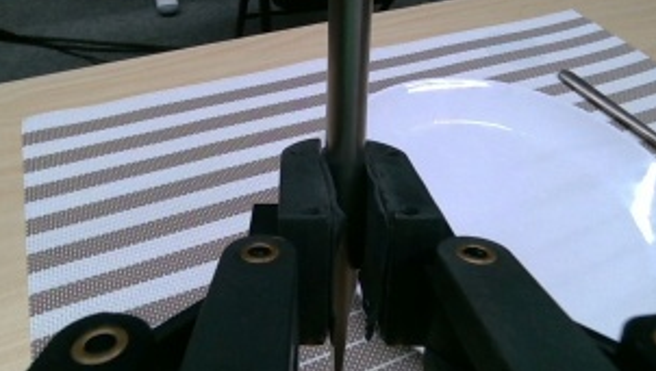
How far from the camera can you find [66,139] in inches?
10.75

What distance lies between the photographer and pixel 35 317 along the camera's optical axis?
0.667 feet

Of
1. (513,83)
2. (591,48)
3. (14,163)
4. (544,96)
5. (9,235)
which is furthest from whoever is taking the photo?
(591,48)

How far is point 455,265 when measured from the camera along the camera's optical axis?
71mm

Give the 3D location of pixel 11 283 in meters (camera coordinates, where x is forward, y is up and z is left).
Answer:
(0.213, -0.046, 0.147)

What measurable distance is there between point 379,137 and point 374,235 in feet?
0.65

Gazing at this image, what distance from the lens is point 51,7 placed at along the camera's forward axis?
1521 mm

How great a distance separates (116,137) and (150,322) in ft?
0.41

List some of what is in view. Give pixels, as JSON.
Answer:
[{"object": "knife", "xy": [348, 29]}]

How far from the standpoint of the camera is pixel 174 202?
250 millimetres

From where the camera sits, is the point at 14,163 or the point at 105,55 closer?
the point at 14,163

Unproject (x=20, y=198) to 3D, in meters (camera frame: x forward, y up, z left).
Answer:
(0.243, -0.007, 0.164)

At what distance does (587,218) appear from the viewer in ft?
0.85

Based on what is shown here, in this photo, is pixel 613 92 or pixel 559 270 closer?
pixel 559 270

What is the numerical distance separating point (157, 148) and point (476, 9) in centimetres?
30.1

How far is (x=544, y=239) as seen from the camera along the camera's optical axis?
24.9 centimetres

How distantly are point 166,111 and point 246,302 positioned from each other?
26.0 cm

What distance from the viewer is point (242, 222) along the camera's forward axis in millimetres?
245
